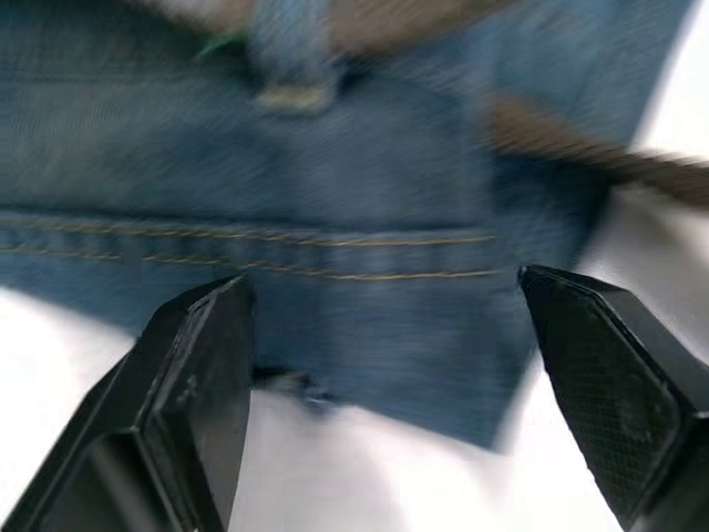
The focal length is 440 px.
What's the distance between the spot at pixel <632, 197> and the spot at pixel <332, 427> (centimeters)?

9.9 centimetres

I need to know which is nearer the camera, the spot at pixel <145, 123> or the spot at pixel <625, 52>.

the spot at pixel <145, 123>

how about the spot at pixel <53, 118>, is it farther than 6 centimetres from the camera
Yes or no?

yes

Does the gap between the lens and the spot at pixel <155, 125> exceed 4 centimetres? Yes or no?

yes

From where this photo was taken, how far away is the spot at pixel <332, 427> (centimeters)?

10.7 centimetres

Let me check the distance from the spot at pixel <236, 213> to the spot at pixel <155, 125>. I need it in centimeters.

2.6 centimetres

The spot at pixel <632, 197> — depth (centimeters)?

11.4 centimetres

